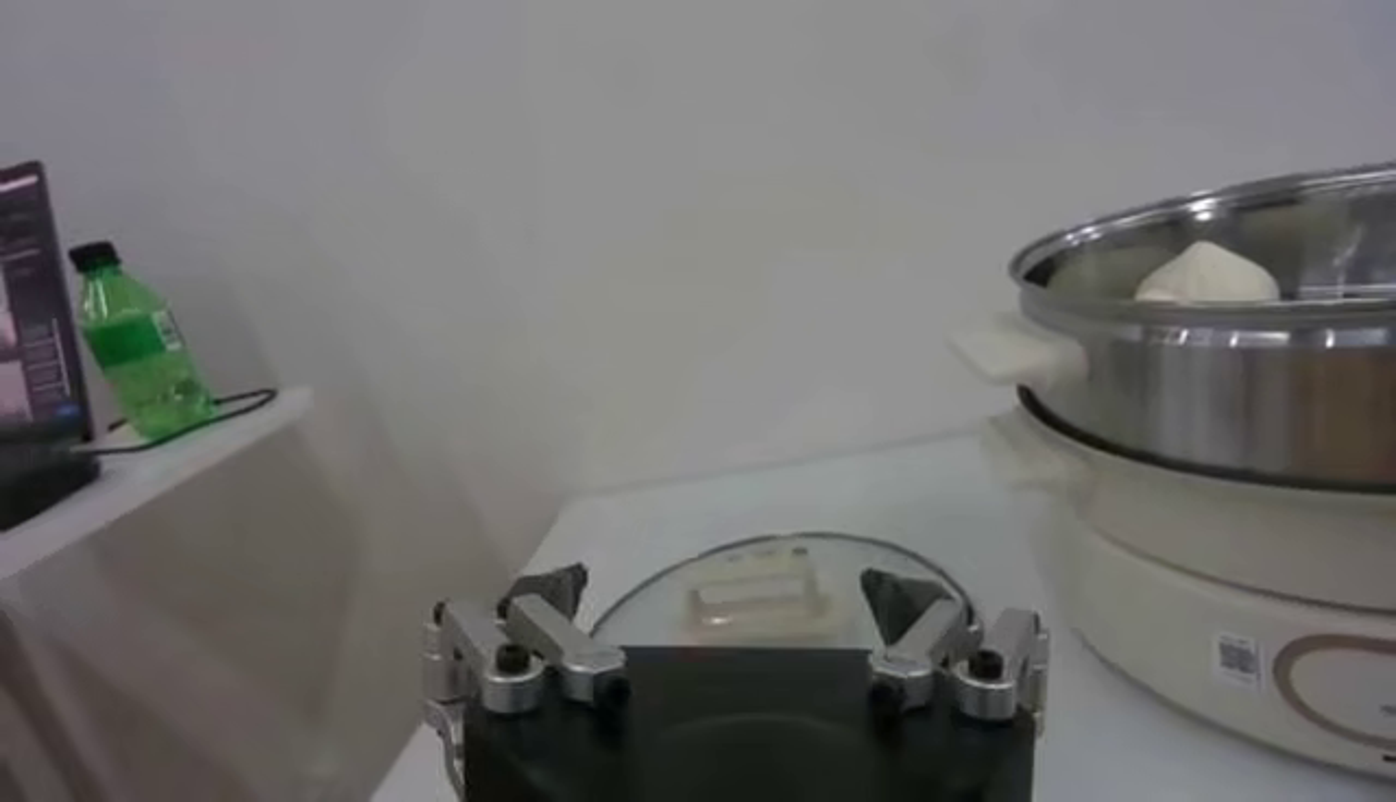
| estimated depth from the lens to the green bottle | 58.5 cm |
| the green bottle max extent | 16.5 cm |
